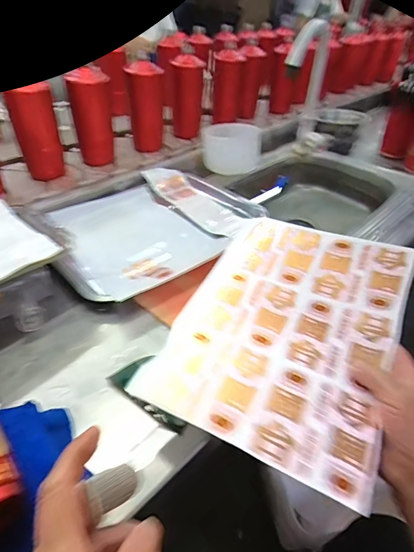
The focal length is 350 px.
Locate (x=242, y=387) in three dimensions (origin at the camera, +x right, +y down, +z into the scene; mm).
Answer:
(31, 99, 308)

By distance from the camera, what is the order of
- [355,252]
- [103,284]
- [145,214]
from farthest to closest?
[145,214] → [103,284] → [355,252]

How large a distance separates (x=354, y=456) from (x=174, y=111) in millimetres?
867

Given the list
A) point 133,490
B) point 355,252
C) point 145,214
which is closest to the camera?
point 133,490

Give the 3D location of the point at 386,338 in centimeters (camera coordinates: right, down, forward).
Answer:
(17.8, 6.2, 34.3)

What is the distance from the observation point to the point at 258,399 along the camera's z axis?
29.9 centimetres

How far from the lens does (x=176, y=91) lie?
0.859 meters

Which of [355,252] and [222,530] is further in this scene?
[222,530]

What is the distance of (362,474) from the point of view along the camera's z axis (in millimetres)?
259

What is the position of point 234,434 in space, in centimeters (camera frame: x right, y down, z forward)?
(2.2, 12.6, 27.5)

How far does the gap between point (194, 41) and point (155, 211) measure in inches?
28.95

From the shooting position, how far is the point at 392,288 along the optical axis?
0.378 metres

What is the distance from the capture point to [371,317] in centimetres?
36.3

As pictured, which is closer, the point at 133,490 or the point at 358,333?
the point at 133,490

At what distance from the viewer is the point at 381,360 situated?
1.076ft

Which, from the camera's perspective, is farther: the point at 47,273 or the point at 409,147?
the point at 409,147

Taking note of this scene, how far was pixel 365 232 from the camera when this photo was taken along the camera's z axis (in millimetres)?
601

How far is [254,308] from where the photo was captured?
0.380 m

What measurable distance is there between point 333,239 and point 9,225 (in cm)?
45.3

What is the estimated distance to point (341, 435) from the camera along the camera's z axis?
11.04 inches

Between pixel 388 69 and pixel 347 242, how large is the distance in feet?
4.784

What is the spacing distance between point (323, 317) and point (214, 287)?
0.403 ft

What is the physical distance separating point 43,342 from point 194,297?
7.55 inches
